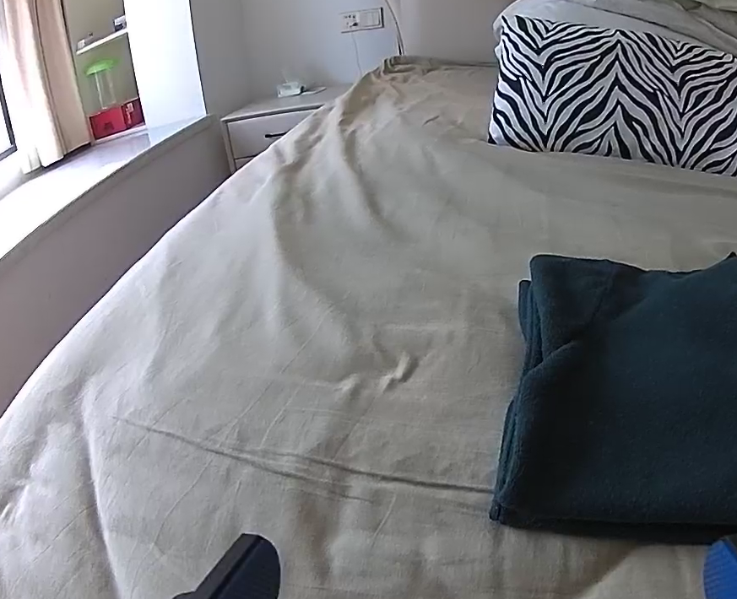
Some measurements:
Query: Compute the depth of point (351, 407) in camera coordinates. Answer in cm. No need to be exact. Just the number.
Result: 34
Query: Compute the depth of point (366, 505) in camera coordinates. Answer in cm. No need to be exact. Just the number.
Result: 27
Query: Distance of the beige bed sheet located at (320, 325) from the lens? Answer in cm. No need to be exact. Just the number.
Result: 42
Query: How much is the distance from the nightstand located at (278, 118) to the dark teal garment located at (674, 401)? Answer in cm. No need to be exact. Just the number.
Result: 172
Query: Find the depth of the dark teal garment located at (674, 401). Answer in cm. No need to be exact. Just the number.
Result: 27
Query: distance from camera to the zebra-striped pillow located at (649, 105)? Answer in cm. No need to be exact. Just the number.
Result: 73
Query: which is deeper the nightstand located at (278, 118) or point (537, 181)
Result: nightstand located at (278, 118)
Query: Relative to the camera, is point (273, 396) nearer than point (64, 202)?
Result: Yes.
